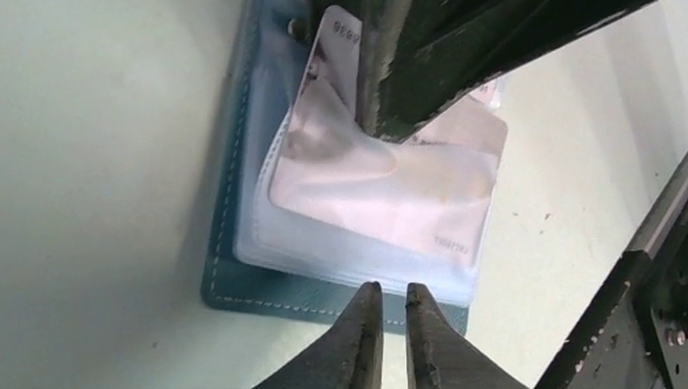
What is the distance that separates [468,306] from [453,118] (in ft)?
0.235

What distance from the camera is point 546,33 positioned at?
0.123 meters

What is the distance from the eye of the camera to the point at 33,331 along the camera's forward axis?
4.74 inches

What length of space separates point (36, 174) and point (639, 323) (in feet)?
0.965

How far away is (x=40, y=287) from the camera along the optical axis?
0.400 feet

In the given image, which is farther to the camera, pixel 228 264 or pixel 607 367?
pixel 607 367

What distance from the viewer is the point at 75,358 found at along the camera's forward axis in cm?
12.4

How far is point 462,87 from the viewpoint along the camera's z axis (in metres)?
0.137

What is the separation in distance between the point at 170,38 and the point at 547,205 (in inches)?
6.89

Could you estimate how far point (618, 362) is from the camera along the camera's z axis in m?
0.277

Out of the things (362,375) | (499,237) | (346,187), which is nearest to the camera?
(362,375)

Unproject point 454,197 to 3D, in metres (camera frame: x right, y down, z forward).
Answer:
(0.037, 0.001, 0.184)

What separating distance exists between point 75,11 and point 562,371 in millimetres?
230

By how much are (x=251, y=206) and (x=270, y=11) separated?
0.054 meters

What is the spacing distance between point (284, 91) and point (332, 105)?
1.3 centimetres

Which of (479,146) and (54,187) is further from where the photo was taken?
(479,146)

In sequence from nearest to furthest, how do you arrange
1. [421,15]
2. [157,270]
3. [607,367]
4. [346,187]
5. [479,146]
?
[421,15]
[157,270]
[346,187]
[479,146]
[607,367]

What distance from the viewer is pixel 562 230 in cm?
25.6

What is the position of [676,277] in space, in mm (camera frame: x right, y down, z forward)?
(195, 49, 311)

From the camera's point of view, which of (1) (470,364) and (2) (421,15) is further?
(2) (421,15)

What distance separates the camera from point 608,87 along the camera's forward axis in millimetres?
299

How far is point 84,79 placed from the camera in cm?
13.2

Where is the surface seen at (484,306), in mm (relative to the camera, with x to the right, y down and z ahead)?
(55, 44, 214)
